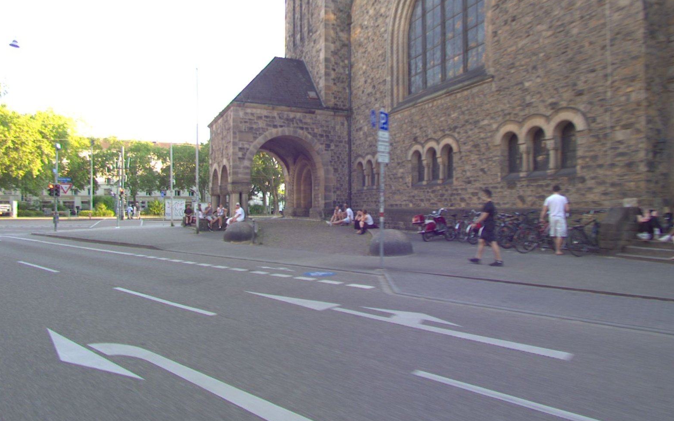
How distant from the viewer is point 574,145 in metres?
13.6

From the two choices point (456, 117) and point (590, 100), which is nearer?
point (590, 100)

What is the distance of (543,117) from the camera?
46.1 feet

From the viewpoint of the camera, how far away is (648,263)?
9958 mm

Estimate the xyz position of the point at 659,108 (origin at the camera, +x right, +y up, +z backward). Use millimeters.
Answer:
(8448, 2602, -11642)

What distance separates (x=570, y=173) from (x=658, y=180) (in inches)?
86.4

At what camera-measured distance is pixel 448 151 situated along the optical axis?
1865cm

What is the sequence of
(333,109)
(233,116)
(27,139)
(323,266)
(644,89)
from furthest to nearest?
(27,139) > (333,109) > (233,116) > (644,89) > (323,266)

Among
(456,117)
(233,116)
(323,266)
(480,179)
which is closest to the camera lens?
(323,266)

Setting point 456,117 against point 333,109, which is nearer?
point 456,117

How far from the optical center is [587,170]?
12.8 metres

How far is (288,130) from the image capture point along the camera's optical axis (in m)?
24.1

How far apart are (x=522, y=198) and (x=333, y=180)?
486 inches

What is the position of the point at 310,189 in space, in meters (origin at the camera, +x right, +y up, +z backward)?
(-1.84, 1.40, -29.24)

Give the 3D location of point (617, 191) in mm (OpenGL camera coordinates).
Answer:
(7612, 522, -12091)

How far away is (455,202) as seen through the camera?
17710 millimetres

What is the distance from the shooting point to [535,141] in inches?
582

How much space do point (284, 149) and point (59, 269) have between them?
19.5 m

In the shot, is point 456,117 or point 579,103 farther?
point 456,117

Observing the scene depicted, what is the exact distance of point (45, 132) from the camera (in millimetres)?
62263

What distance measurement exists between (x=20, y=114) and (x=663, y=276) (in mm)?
82654

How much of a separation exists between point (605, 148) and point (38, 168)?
70.4 metres

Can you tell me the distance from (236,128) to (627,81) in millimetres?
17108
